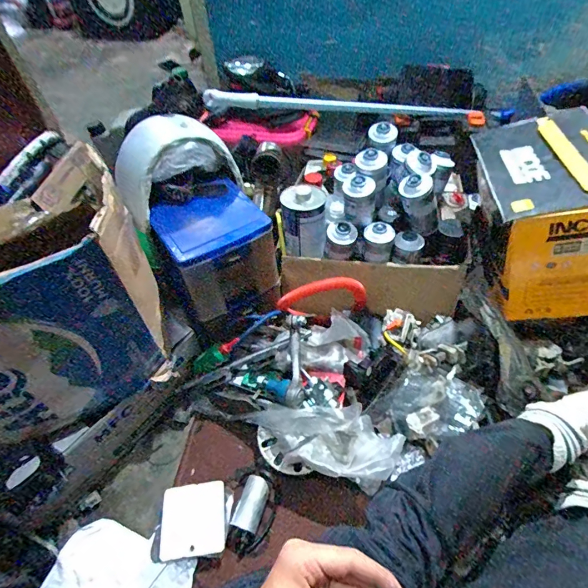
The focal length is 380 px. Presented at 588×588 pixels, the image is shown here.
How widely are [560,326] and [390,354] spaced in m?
0.315

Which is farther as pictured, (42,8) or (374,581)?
(42,8)

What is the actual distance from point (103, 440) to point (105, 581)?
21.0cm

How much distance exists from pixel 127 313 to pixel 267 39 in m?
0.867

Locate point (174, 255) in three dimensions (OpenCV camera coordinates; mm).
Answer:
(-194, -63, 614)

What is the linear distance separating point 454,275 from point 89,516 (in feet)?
2.714

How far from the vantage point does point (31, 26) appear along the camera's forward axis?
2.027 m

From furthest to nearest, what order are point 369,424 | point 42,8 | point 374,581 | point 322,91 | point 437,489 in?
point 42,8 > point 322,91 > point 369,424 > point 437,489 > point 374,581

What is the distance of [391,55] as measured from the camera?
3.424ft

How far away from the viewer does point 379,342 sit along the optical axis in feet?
2.706

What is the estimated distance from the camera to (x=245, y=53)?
40.24 inches

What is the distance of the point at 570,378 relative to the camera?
2.333 ft

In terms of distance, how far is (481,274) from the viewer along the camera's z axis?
74.8 centimetres

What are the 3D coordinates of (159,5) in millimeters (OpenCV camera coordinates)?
(-727, -1561, 2045)

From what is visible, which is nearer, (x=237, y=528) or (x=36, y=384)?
(x=36, y=384)

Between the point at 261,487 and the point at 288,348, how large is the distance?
0.250m

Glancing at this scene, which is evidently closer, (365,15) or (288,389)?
(288,389)

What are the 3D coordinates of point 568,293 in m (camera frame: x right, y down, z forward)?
(0.452, 0.000, 0.620)

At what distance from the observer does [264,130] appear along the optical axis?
104.1 cm

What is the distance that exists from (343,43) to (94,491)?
1223 millimetres

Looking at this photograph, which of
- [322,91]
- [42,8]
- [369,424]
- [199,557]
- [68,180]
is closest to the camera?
[199,557]

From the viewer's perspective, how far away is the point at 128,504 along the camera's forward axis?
69.1cm

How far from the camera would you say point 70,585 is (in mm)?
581
